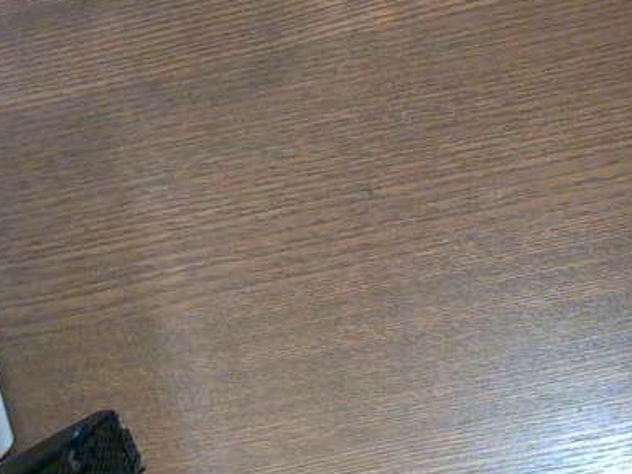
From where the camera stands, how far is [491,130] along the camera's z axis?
9.63 inches

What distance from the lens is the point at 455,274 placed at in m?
0.246

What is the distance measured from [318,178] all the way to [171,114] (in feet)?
0.262

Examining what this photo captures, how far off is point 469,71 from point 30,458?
23.1 cm

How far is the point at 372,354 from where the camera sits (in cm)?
25.2

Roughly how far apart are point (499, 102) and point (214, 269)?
0.158 metres

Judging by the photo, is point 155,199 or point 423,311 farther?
point 155,199

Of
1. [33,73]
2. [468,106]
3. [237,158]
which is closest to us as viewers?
[468,106]

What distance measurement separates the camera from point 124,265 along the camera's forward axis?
0.277 metres

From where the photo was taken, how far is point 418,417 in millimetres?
247

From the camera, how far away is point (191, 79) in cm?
27.3

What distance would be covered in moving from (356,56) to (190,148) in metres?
0.093

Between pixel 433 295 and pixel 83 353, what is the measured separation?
0.176m

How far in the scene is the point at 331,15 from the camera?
10.26 inches

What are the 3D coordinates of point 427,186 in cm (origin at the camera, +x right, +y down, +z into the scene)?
(5.3, -2.4, 25.0)

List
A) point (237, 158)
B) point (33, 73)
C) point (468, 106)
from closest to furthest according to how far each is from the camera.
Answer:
point (468, 106) → point (237, 158) → point (33, 73)

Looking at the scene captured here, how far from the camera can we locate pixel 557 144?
0.239 meters

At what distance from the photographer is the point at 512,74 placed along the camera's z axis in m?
0.244

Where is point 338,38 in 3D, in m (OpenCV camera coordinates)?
(0.012, -0.096, 0.260)

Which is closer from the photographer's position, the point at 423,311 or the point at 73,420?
the point at 423,311

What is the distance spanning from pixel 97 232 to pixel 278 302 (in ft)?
0.320

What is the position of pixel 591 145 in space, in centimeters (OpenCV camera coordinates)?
(12.9, -4.3, 23.6)
